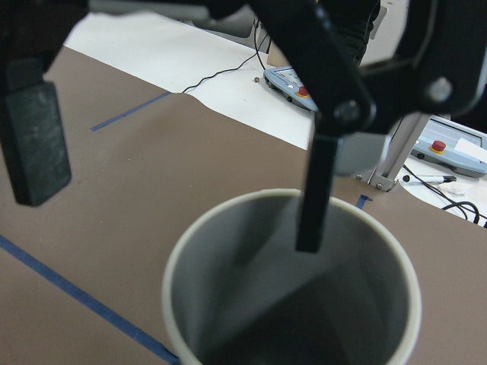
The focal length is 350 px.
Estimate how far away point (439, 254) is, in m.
0.46
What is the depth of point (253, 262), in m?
0.16
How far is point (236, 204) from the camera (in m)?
0.14
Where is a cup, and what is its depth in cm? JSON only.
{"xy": [249, 300], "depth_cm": 16.7}
